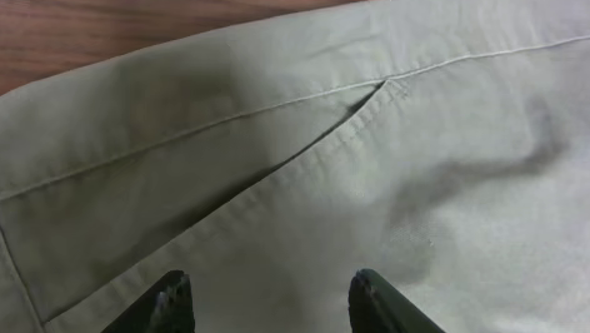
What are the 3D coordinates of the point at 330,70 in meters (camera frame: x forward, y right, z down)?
(0.184, 0.016, -0.044)

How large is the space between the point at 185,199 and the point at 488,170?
0.477 ft

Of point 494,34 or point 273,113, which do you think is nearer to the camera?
point 273,113

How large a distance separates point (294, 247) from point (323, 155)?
4.0 centimetres

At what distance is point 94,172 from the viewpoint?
5.60 inches

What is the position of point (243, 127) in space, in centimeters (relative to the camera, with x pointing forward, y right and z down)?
(16.5, -2.1, -1.6)

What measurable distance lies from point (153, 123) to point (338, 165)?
78 millimetres

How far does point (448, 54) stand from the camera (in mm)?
212

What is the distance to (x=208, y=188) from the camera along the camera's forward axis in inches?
6.13

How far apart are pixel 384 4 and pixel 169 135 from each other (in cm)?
12.5

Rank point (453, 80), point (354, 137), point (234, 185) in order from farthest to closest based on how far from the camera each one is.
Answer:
1. point (453, 80)
2. point (354, 137)
3. point (234, 185)

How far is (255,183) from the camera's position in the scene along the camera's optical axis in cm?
16.3

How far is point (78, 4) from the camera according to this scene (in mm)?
149

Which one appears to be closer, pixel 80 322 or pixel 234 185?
pixel 80 322

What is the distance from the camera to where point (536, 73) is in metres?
0.232

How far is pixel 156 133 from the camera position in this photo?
153mm

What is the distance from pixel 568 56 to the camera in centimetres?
24.4

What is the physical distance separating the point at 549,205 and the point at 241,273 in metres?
0.161

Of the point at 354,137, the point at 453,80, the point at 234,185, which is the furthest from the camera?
the point at 453,80

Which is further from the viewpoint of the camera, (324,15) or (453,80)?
(453,80)

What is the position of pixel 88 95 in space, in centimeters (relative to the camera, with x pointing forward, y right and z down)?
(14.4, -7.6, -2.6)

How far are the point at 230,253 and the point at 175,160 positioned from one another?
41 mm

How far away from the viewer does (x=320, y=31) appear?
7.27 inches
